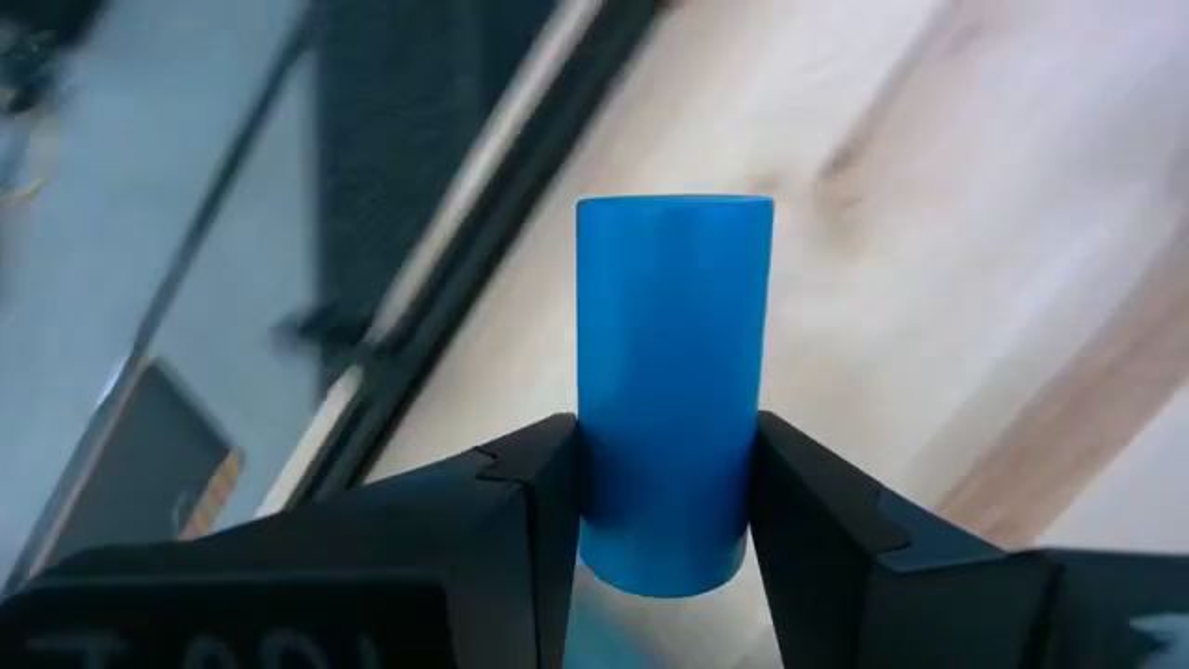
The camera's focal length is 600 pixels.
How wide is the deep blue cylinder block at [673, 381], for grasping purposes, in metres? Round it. 0.03 metres
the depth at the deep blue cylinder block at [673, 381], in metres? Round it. 0.09 metres
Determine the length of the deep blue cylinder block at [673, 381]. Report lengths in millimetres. 61 millimetres
